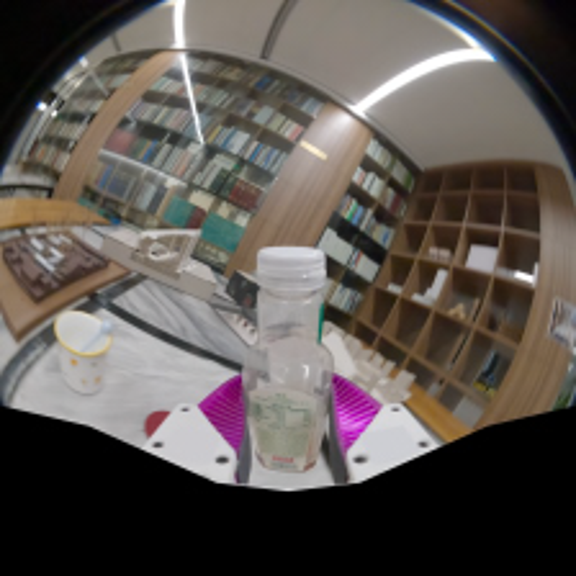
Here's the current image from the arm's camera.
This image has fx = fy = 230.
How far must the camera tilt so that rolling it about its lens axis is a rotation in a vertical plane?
6 deg

